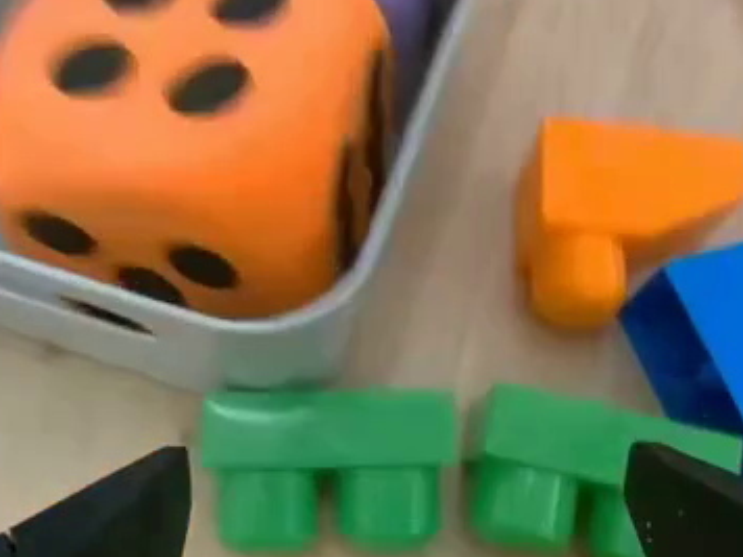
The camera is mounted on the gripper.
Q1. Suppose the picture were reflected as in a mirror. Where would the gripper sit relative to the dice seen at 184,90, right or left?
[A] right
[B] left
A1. B

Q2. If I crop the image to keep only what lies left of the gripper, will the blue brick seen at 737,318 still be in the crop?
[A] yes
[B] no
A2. B

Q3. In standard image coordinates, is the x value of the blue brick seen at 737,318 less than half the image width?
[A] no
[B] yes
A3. A

